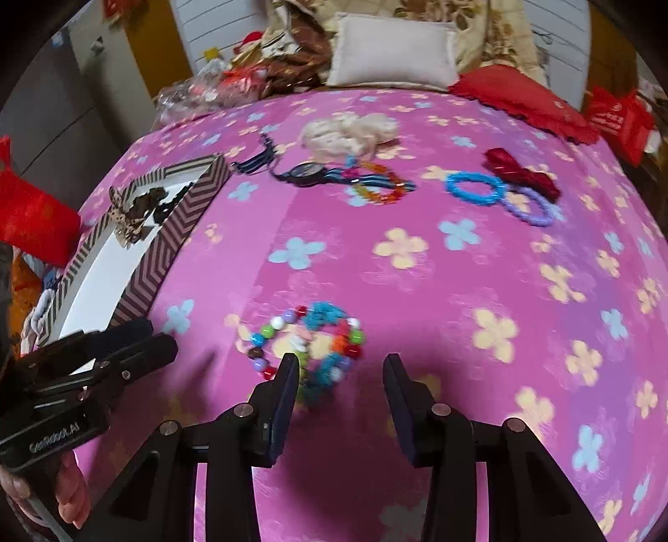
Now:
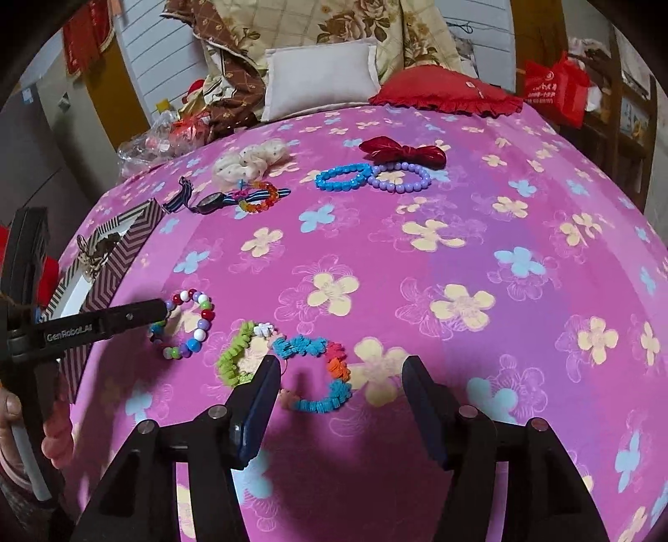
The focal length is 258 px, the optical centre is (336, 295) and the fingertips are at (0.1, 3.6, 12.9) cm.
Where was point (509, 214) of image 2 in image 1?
[608, 272]
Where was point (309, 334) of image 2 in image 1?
[480, 380]
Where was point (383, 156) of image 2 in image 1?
[509, 174]
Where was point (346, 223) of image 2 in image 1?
[491, 249]
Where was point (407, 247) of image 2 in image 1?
[547, 294]
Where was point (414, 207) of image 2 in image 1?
[545, 246]
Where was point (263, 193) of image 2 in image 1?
[382, 179]
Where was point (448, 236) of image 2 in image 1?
[573, 287]
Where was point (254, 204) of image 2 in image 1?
[375, 192]
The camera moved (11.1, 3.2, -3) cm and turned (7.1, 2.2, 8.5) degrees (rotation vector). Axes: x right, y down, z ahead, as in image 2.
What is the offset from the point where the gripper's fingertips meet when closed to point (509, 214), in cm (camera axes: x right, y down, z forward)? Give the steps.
Match in image 1: (608, 272)
Lens distortion: too large to triangulate
Depth ≈ 20.2 cm
Right of the camera ≈ 17.1 cm
Down from the camera ≈ -7.9 cm
Offset = (right, down, depth) − fingertips = (17.1, -7.9, 20.2) − (0.1, 3.6, 12.9) = (17.0, -11.5, 7.3) cm
Would closing now pinch that exact spot? no
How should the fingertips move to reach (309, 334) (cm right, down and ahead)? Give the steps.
Match in image 1: (480, 380)
Lens distortion: too large to triangulate
Depth ≈ 16.6 cm
Right of the camera = (x − centre x) × depth ÷ focal length = (309 − 336) × 16.6 ÷ 258 = -1.7 cm
Down from the camera = (y − centre y) × depth ÷ focal length = (334 − 295) × 16.6 ÷ 258 = 2.5 cm
Offset = (right, down, depth) − fingertips = (-1.7, 2.5, 16.6) − (0.1, 3.6, 12.9) = (-1.8, -1.1, 3.7) cm
Would closing now pinch that exact spot? no
